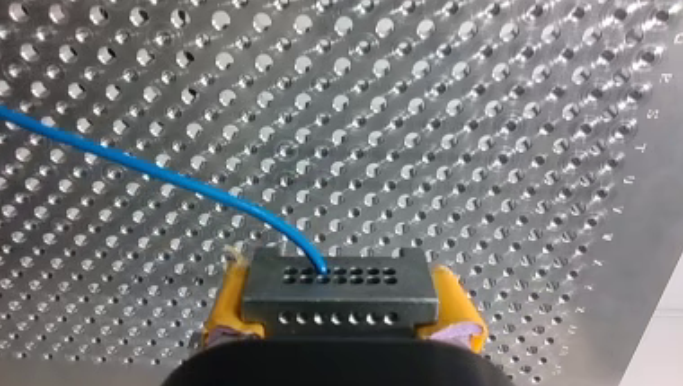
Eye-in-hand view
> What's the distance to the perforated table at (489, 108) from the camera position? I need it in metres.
0.288 metres or so.
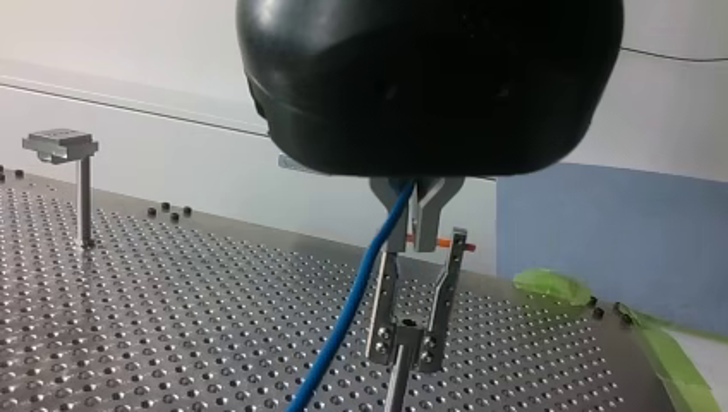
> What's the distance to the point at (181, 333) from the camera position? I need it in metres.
0.404 metres or so.
